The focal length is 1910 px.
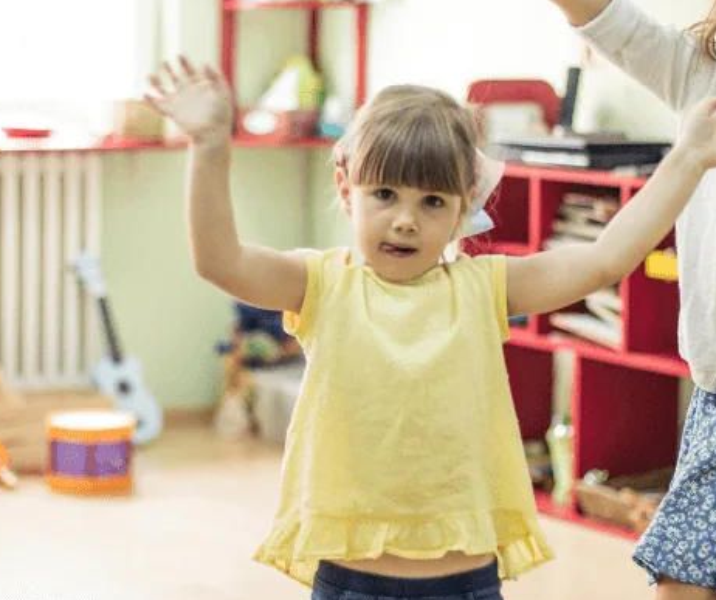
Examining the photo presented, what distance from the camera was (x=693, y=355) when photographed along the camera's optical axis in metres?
2.20

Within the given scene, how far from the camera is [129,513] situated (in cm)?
456

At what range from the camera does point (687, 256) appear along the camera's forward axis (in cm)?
222

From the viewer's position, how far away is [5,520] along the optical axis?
4.49 metres

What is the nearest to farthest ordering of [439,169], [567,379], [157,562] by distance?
[439,169], [157,562], [567,379]

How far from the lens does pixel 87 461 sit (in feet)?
15.8

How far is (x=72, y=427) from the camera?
4.82m

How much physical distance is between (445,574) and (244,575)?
7.07 feet

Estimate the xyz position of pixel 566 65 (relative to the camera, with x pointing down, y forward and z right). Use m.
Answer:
(-0.58, 4.78, 0.52)

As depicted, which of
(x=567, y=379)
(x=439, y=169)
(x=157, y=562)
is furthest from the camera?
(x=567, y=379)

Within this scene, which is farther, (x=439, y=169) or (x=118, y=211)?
(x=118, y=211)

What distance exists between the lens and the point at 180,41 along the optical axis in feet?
18.0

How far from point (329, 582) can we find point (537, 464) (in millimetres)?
2894

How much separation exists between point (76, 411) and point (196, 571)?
119 centimetres

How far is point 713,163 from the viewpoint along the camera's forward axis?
1.91 meters

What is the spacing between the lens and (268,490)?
190 inches

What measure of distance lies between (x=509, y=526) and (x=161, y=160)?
370 cm

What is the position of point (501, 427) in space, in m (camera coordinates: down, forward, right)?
(0.13, 1.93, 0.14)

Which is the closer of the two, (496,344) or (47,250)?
(496,344)

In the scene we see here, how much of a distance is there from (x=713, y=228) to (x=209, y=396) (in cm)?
367

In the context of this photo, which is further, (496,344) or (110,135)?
(110,135)

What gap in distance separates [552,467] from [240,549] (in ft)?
2.99

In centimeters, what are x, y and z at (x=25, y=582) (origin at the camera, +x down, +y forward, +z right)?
(58, 394, -68)
